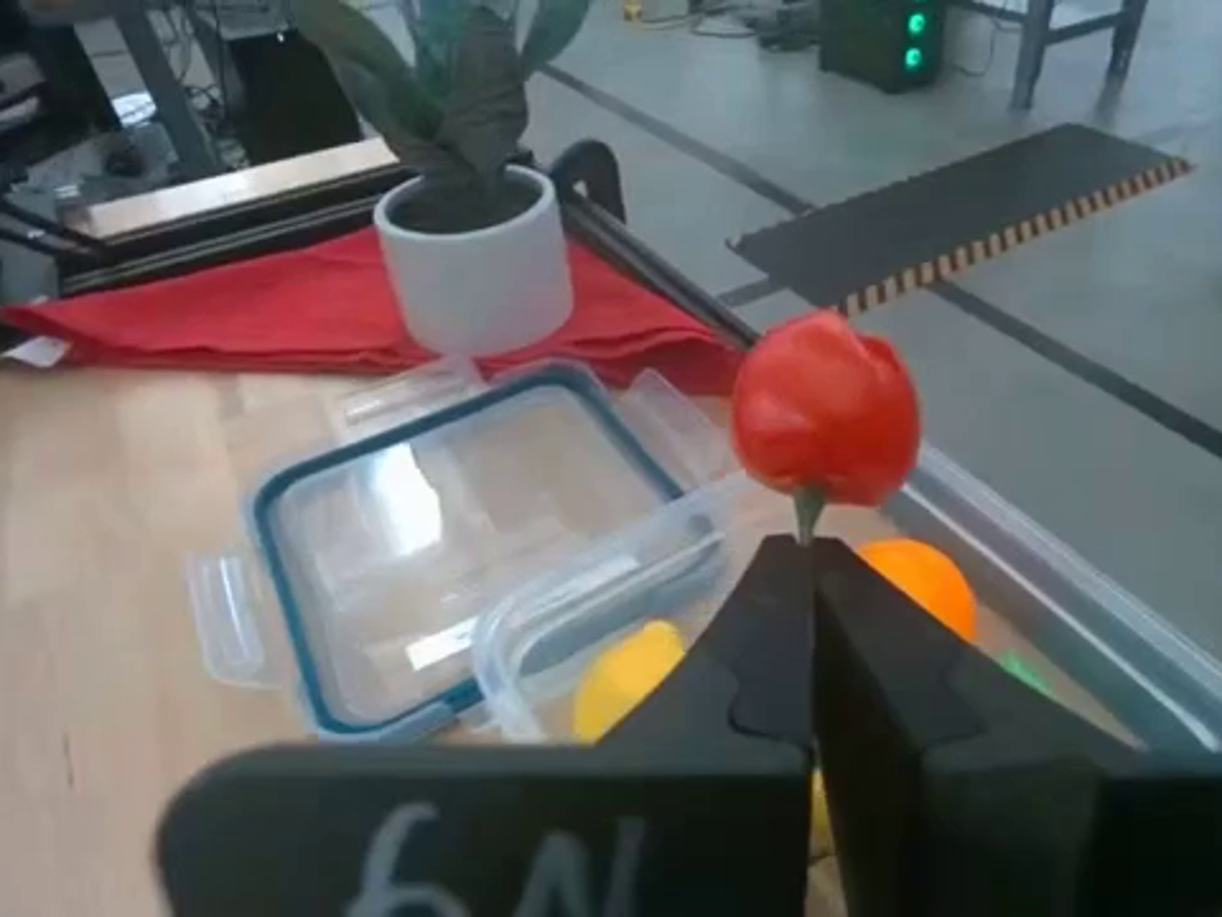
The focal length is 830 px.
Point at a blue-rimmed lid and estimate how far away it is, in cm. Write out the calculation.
Pixel: (416, 520)
Edge pixels: (288, 625), (670, 477)
Size in pixels = sqrt((670 - 288)^2 + (625 - 477)^2) = 410 px
Actual size: about 16.8 cm
Depth = focal length * actual size / size in pixels = 830 * 16.8 / 410 = 34.0 cm
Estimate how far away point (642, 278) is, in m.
0.504
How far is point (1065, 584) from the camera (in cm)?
25.6
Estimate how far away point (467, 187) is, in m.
0.441
